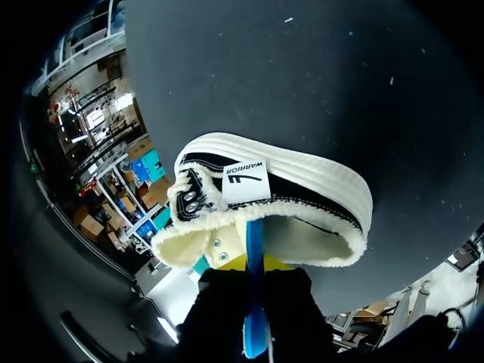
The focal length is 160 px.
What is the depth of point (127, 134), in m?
1.814
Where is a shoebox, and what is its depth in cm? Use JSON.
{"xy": [137, 150], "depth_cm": 118.6}
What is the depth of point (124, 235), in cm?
211.2
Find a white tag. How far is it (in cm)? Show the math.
Pixel: (244, 179)
Opposite edges: (223, 185), (267, 178)
Size in the image = sqrt((267 - 223)**2 + (185 - 178)**2) = 45 px
True size ~ 3.3 cm
Distance from the camera = focal length * true size / size in the image = 160 * 3.3 / 45 = 11.7 cm
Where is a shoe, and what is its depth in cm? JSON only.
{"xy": [316, 212], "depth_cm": 8.8}
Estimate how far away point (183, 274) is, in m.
3.036
